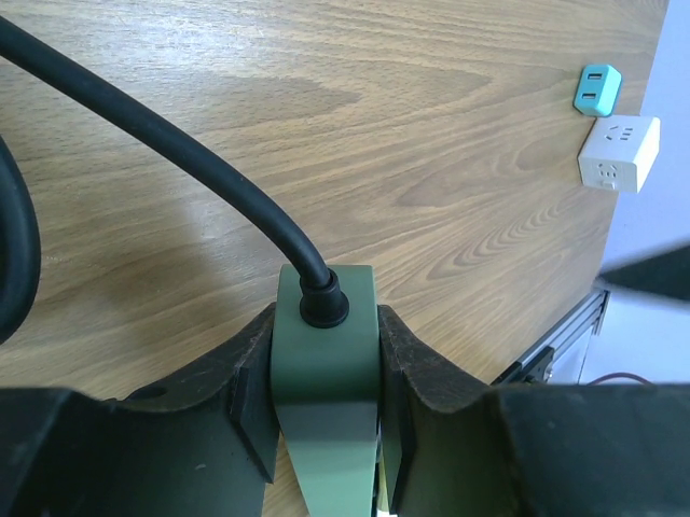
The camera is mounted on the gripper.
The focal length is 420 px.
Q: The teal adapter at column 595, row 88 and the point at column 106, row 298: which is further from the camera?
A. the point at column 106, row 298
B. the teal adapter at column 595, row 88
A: B
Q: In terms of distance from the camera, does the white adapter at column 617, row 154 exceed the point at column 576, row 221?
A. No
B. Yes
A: A
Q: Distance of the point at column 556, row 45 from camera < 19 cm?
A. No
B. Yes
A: A
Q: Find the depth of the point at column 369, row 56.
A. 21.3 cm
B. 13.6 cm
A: A
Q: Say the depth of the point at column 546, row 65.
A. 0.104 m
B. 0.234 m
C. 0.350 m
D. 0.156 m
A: C
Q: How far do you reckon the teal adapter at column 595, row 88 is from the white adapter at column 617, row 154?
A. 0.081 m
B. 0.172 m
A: A
